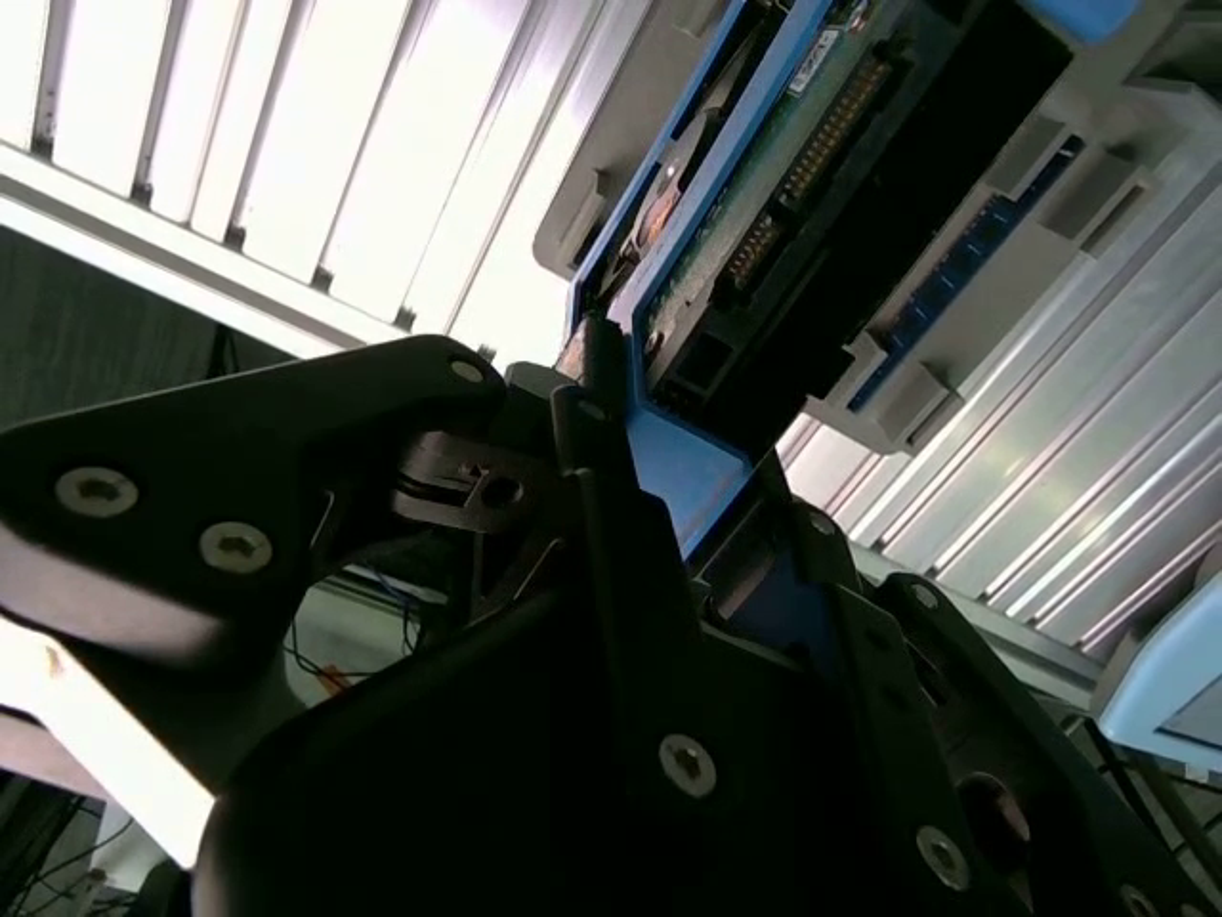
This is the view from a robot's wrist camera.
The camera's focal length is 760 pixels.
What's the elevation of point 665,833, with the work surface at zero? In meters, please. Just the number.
0.293
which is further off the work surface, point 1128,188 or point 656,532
point 656,532
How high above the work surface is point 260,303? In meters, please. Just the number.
0.000
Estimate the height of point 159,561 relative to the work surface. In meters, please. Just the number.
0.278
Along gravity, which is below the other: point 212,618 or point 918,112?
point 918,112
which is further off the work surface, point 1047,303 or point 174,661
point 174,661
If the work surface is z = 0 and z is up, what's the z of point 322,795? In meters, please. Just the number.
0.295
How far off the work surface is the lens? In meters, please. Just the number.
0.329
